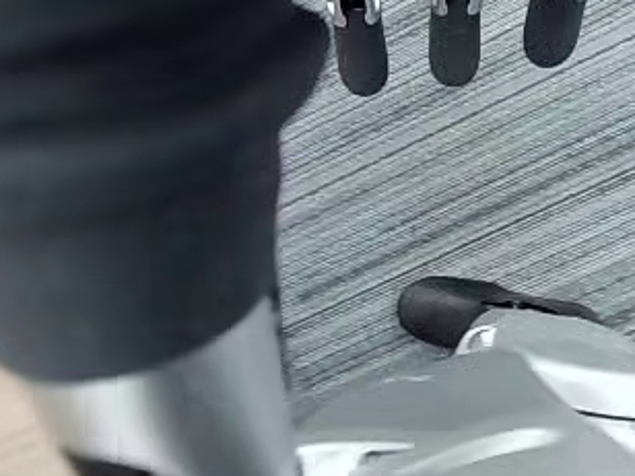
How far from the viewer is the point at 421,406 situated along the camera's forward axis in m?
0.21

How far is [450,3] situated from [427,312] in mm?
432

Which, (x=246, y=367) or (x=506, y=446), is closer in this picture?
(x=246, y=367)

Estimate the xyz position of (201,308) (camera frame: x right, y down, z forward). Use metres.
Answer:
(-0.014, 0.009, 0.081)

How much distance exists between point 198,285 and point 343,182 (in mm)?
574

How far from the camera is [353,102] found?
646 millimetres

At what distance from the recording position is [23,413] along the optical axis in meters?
0.47

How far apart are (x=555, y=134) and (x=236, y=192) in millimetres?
569

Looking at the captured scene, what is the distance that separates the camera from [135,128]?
61 millimetres

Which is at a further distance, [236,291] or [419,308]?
[419,308]

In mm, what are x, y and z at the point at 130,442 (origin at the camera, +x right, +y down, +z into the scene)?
(-25, 28, 92)

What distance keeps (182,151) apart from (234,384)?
1.56 inches

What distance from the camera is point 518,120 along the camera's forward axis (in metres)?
0.59

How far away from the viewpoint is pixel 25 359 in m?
0.08

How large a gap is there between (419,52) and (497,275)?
24.0 cm

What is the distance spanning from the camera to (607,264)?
562mm

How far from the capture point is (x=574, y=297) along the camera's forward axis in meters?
0.57

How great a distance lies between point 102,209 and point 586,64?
0.60m

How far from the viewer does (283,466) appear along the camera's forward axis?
0.11 metres

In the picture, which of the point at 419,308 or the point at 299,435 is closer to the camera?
the point at 299,435

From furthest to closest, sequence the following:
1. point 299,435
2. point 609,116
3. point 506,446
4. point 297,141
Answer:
point 297,141 > point 609,116 > point 299,435 > point 506,446

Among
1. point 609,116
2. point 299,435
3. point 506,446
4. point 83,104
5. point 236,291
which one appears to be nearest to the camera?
point 83,104

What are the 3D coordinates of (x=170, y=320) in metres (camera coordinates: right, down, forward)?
(-0.018, 0.010, 0.081)
